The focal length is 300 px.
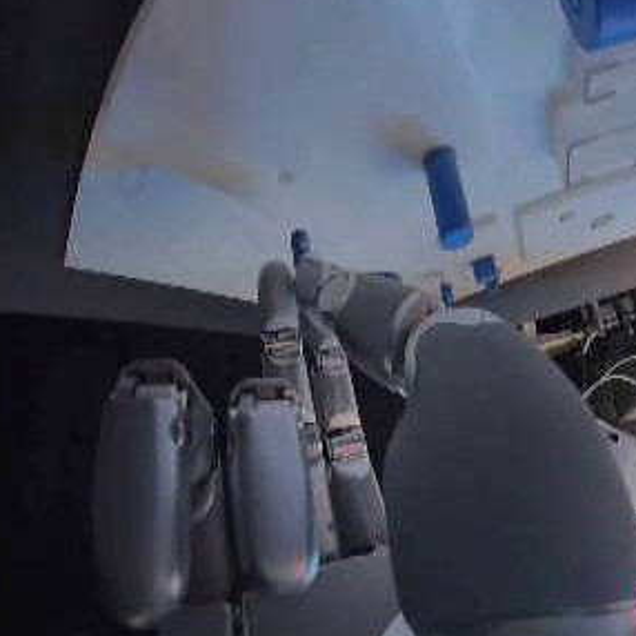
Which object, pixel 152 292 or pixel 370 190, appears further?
pixel 152 292

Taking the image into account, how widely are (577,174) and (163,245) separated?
25.5cm

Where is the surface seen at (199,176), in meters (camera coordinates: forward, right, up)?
(0.141, -0.060, 0.056)

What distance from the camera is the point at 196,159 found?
13.1 cm

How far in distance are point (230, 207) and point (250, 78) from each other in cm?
7.3

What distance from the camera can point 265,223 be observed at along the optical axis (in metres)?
0.188

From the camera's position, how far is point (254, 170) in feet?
0.477

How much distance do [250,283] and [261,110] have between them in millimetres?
153

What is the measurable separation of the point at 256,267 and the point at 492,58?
19.1 centimetres

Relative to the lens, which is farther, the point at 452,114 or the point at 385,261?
the point at 385,261

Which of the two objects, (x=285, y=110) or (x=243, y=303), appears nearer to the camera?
(x=285, y=110)

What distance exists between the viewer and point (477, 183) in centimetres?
16.6

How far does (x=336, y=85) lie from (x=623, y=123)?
0.144 metres

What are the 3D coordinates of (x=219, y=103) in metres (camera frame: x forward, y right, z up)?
(0.109, -0.042, 0.068)

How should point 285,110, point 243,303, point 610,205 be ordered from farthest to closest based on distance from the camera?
1. point 243,303
2. point 610,205
3. point 285,110

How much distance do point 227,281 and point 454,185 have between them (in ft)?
0.609

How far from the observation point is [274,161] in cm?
14.2

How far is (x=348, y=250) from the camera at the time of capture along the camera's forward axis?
22.8cm

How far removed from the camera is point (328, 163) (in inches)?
5.86

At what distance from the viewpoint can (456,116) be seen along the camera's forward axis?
4.91 inches

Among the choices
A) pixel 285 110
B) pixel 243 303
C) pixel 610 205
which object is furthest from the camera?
pixel 243 303

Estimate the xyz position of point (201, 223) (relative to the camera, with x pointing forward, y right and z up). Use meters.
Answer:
(0.176, -0.071, 0.046)

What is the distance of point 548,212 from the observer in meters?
0.184
